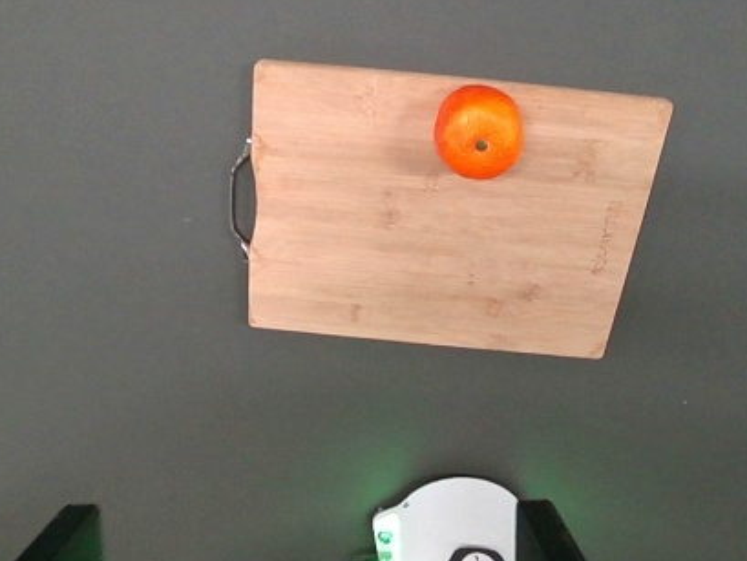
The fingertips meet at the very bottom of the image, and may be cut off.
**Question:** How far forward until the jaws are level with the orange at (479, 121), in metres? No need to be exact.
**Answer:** Close to 0.36 m.

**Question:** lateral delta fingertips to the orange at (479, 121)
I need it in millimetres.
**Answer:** 98 mm right to line up with the orange at (479, 121).

